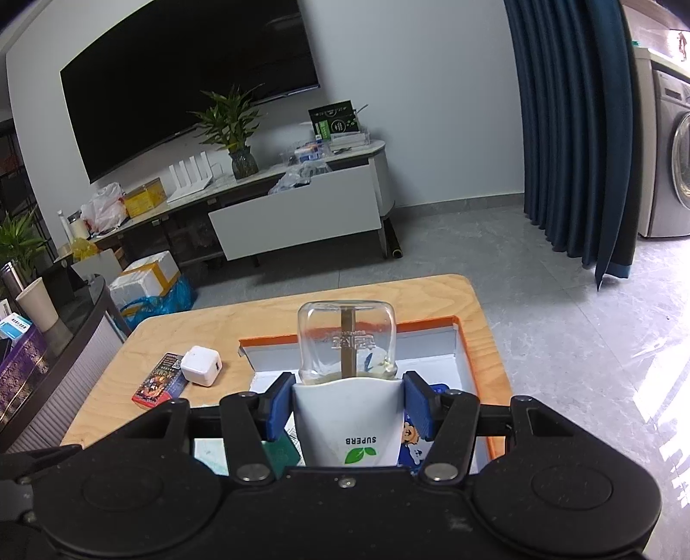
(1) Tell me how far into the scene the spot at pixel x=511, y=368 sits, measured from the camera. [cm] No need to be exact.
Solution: It's about 73 cm away.
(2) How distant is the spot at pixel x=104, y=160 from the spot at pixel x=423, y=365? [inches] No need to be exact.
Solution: 76 in or so.
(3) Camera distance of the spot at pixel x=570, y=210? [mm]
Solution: Estimated at 978 mm.
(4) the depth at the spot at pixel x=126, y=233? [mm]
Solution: Roughly 1248 mm from the viewpoint.
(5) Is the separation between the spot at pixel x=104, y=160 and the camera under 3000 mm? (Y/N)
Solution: Y
